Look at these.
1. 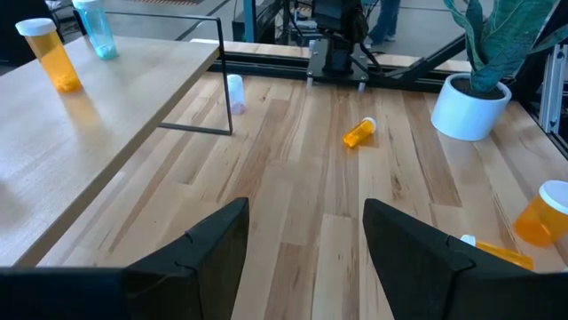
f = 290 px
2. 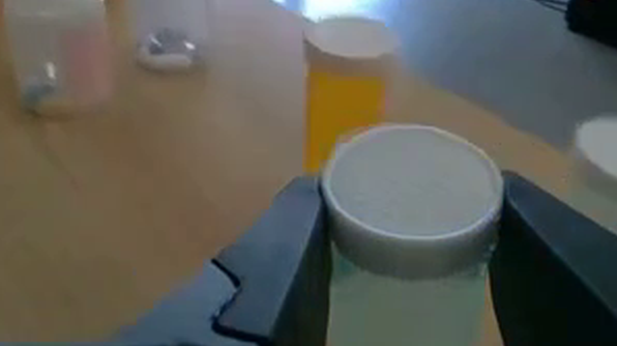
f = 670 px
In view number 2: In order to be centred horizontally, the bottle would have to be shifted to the right.
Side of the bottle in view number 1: left.
